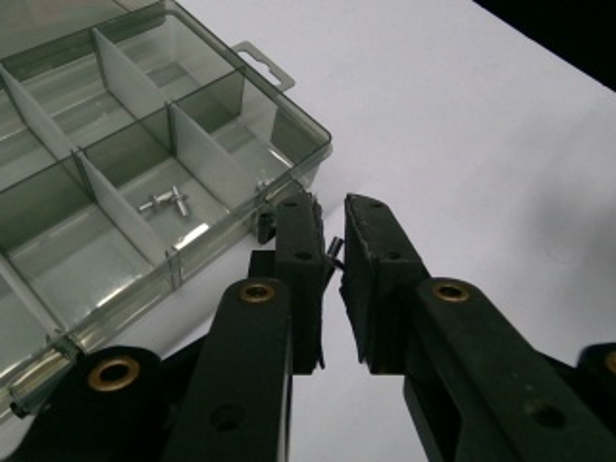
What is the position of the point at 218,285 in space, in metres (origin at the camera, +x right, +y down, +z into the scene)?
(-0.043, 0.026, 0.201)

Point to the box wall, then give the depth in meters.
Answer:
(212, 235), 0.174 meters

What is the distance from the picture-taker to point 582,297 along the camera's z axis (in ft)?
0.804

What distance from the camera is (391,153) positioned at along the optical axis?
268 millimetres

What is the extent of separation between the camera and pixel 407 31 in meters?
0.338

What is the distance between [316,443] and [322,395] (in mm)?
20

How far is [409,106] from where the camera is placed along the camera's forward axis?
0.294 m

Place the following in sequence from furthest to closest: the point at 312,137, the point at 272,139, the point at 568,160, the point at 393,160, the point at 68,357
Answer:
the point at 568,160 → the point at 393,160 → the point at 272,139 → the point at 312,137 → the point at 68,357

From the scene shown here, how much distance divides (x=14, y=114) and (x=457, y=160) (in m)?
0.263

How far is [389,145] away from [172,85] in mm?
141

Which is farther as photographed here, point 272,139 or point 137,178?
point 272,139

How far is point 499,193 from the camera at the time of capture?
0.271 metres

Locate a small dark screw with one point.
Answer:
(335, 253)

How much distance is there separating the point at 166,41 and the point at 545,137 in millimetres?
272

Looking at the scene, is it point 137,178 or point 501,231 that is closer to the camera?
point 137,178

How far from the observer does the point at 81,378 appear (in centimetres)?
6.0

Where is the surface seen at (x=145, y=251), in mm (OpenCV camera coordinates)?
(-74, 9, 187)

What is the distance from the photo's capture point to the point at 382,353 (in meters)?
0.085

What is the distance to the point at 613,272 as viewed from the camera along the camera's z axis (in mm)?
259
